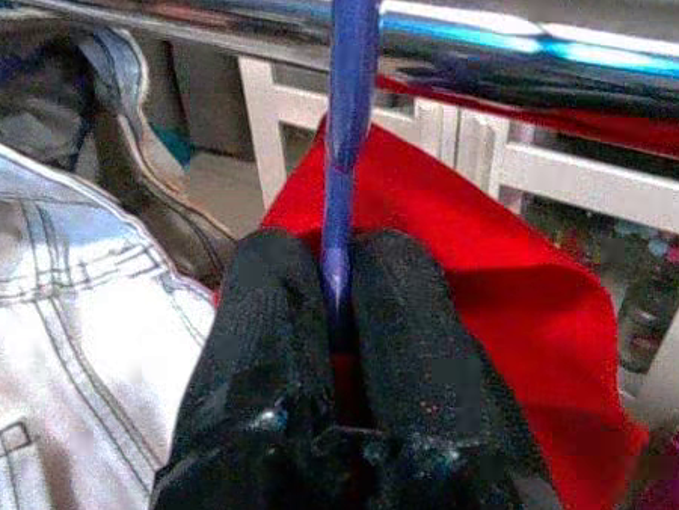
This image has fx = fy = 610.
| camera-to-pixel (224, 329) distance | 7cm. |
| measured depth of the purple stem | 7cm. |
